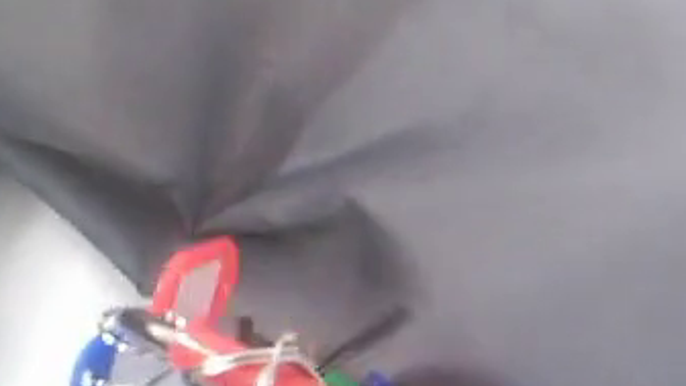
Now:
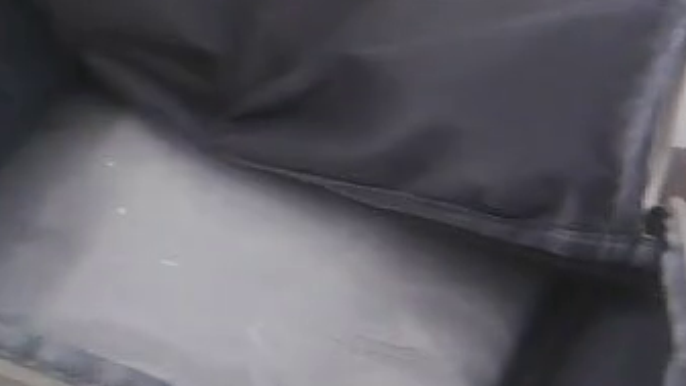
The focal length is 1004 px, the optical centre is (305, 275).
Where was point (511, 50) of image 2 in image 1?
[612, 229]
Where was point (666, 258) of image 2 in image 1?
out of view
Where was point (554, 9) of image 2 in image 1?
out of view
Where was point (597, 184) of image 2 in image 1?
out of view
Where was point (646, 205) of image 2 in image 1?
out of view
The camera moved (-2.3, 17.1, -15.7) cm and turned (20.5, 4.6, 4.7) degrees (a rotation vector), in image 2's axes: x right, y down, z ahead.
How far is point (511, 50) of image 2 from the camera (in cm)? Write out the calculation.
In image 1: (612, 229)
Lens distortion: small
Corrected for the turn = (612, 229) rotated by (-20.5, -4.6, -4.7) degrees = (547, 573)
Shift in y = 573 - 50 = 523 px
Pixels from centre = 573 - 275 = 298 px
Depth = (focal length * move down - pixels from centre * move ahead) / shift = (1004 * 17.1 - 298 * (-15.7)) / 523 = (17168.4 - (-4678.6)) / 523 = 21847 / 523 = 41.8 cm
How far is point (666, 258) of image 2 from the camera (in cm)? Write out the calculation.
In image 1: out of view, so can't triangulate
Estimated depth ~ 32.1 cm
